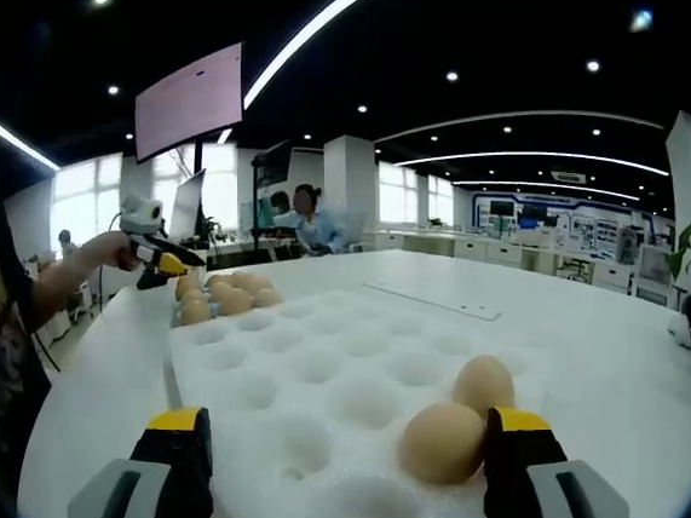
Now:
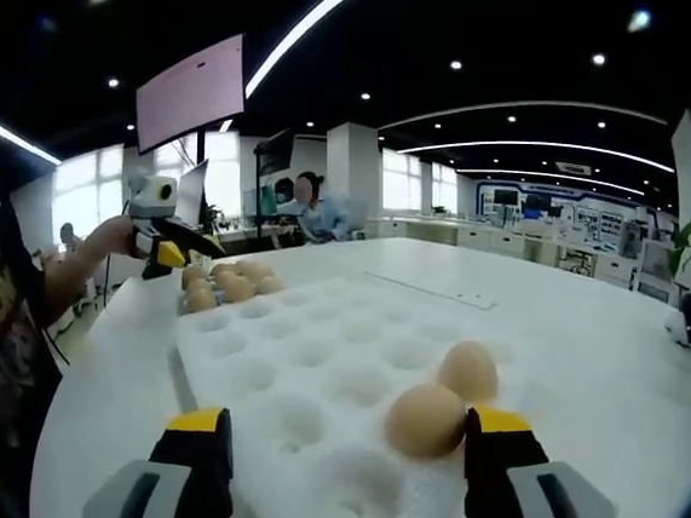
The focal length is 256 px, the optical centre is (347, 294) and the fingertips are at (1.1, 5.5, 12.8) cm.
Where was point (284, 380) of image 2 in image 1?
[287, 398]
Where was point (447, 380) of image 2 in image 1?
[463, 397]
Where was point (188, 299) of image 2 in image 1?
[181, 310]
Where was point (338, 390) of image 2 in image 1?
[345, 409]
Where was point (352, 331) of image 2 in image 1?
[357, 344]
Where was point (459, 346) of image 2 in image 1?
[474, 361]
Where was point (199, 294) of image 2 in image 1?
[192, 306]
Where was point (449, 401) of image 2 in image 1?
[468, 420]
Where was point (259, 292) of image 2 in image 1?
[256, 305]
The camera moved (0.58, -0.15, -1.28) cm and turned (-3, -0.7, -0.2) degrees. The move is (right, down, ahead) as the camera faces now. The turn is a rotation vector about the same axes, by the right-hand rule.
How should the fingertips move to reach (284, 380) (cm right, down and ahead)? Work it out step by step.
In image 1: (287, 398)
Lens distortion: small
Without the rotation = (287, 398) rotated by (3, 0.7, 0.2) degrees = (291, 382)
Parallax in x = 291 − 284 = 7 px, too small to triangulate
Estimated depth ≈ 16.1 cm
Right of the camera ≈ -4.2 cm
Down from the camera ≈ 5.8 cm
Offset = (right, down, depth) − fingertips = (-4.2, 5.8, 16.1) − (1.1, 5.5, 12.8) = (-5.3, 0.3, 3.3) cm
Would closing now pinch that exact spot? no
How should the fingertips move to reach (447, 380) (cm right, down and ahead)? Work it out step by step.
In image 1: (463, 397)
Lens distortion: too large to triangulate
Estimated depth ≈ 14.3 cm
Right of the camera ≈ 6.1 cm
Down from the camera ≈ 5.3 cm
Offset = (right, down, depth) − fingertips = (6.1, 5.3, 14.3) − (1.1, 5.5, 12.8) = (5.0, -0.2, 1.5) cm
Would closing now pinch that exact spot? no
